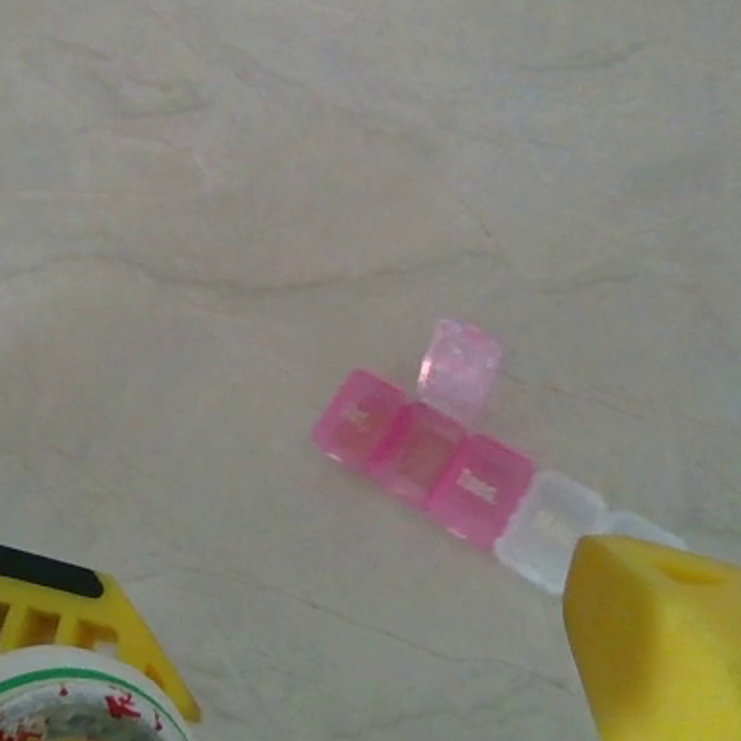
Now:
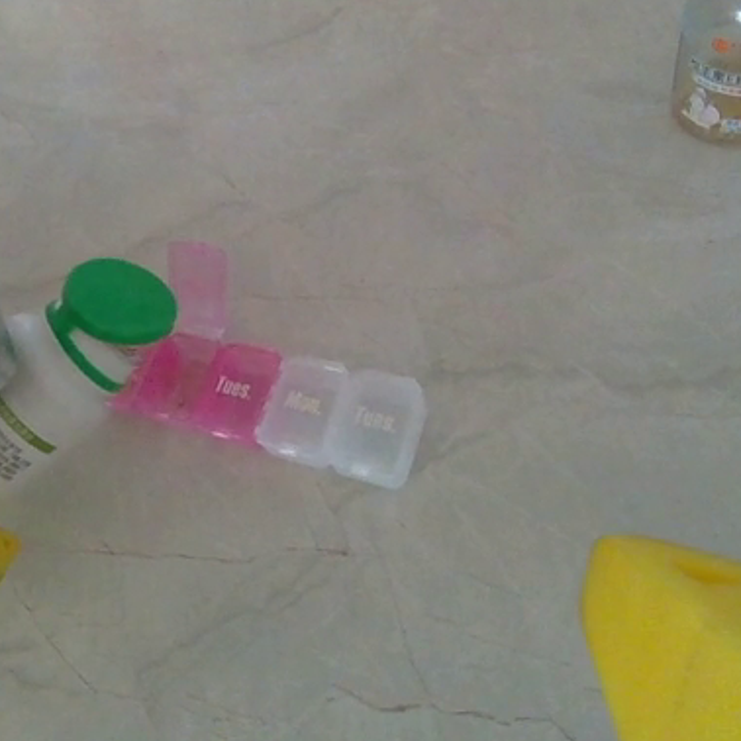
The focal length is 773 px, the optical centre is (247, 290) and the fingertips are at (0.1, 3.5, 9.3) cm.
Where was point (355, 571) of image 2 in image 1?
[569, 709]
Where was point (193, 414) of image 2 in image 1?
[430, 500]
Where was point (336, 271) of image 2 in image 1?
[593, 369]
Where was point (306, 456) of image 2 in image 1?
[544, 582]
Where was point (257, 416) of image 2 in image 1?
[500, 525]
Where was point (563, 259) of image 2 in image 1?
out of view
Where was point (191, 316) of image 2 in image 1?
[440, 392]
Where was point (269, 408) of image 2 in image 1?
[514, 521]
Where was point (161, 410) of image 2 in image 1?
[398, 483]
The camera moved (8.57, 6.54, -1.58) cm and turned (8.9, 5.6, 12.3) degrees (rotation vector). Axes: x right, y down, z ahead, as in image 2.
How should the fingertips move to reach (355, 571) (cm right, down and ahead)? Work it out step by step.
In image 1: (569, 709)
Lens distortion: small
Without the rotation = (569, 709) rotated by (-8.9, -5.6, -12.3) degrees = (607, 778)
Shift in x = 607 − 355 = 252 px
Pixels from centre = 607 − 247 = 360 px
Depth = (focal length × move right − pixels from centre × move ahead) / shift = (773 × 8.57 − 360 × (-1.58)) / 252 = (6624.61 − (-568.8)) / 252 = 7193.41 / 252 = 28.5 cm
Right of the camera = (x − centre x) × depth / focal length = (355 − 247) × 28.5 / 773 = 4.0 cm
Down from the camera = (y − centre y) × depth / focal length = (571 − 290) × 28.5 / 773 = 10.4 cm
From the fingertips = (right, down, depth) − fingertips = (4.0, 10.4, 28.5) − (0.1, 3.5, 9.3) = (3.9, 6.9, 19.2) cm
Between the fingers? no
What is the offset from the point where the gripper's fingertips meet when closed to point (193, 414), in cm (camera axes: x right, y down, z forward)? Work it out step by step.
In image 1: (430, 500)
Lens distortion: small
Without the rotation = (430, 500) rotated by (-8.9, -5.6, -12.3) degrees = (414, 590)
Shift in x = 414 − 193 = 221 px
Pixels from centre = 414 − 247 = 167 px
Depth = (focal length × move right − pixels from centre × move ahead) / shift = (773 × 8.57 − 167 × (-1.58)) / 221 = (6624.61 − (-263.86)) / 221 = 6888.47 / 221 = 31.2 cm
Right of the camera = (x − centre x) × depth / focal length = (193 − 247) × 31.2 / 773 = -2.2 cm
Down from the camera = (y − centre y) × depth / focal length = (414 − 290) × 31.2 / 773 = 5.0 cm
From the fingertips = (right, down, depth) − fingertips = (-2.2, 5.0, 31.2) − (0.1, 3.5, 9.3) = (-2.3, 1.5, 21.9) cm
Between the fingers? no
